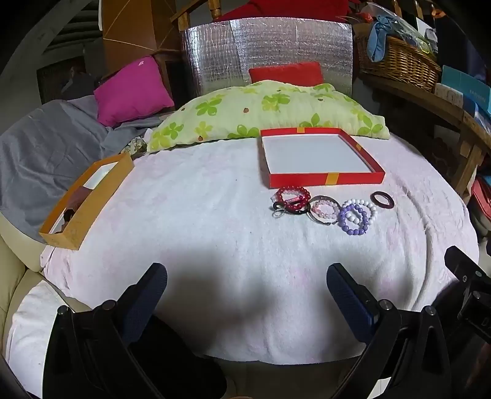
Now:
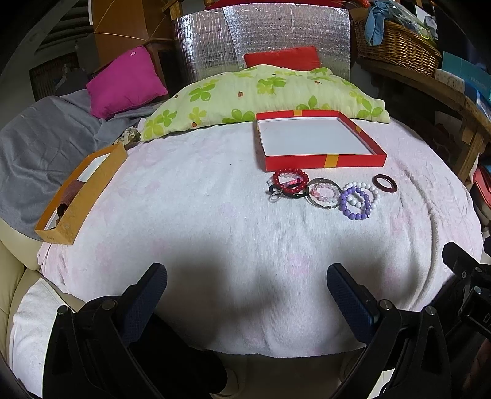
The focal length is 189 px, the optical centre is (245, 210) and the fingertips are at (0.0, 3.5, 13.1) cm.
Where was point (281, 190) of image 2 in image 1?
[284, 207]
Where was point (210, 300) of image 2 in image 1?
[215, 308]
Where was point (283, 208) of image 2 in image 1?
[286, 224]
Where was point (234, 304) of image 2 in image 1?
[238, 312]
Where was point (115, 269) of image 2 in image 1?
[123, 276]
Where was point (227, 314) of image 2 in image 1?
[231, 322]
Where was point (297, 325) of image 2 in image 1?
[298, 333]
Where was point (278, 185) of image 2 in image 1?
[281, 201]
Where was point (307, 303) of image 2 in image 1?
[307, 313]
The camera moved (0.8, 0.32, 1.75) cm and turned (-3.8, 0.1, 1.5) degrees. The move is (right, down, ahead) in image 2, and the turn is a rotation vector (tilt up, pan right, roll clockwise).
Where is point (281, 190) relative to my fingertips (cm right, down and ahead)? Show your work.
Match in image 1: (284, 207)
Lens distortion: small
Without the rotation = (284, 207) rotated by (3.8, -0.1, -1.5) degrees = (284, 193)
Disparity in x = 284 - 281 = 3 px, too small to triangulate
Estimated depth ≈ 27.8 cm
Right of the camera = (x - centre x) × depth / focal length = (281 - 245) × 27.8 / 189 = 5.3 cm
Down from the camera = (y - centre y) × depth / focal length = (190 - 210) × 27.8 / 189 = -2.9 cm
Offset = (right, down, depth) - fingertips = (5.3, -2.9, 27.8) - (0.0, 3.5, 13.1) = (5.3, -6.4, 14.7) cm
If I closed now, would that point be between the fingertips? no
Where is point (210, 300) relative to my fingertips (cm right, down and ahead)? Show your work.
Match in image 1: (215, 308)
Lens distortion: too large to triangulate
Estimated depth ≈ 20.9 cm
Right of the camera ≈ -4.3 cm
Down from the camera ≈ 11.0 cm
Offset = (right, down, depth) - fingertips = (-4.3, 11.0, 20.9) - (0.0, 3.5, 13.1) = (-4.3, 7.5, 7.8) cm
If I closed now, would that point be between the fingertips? no
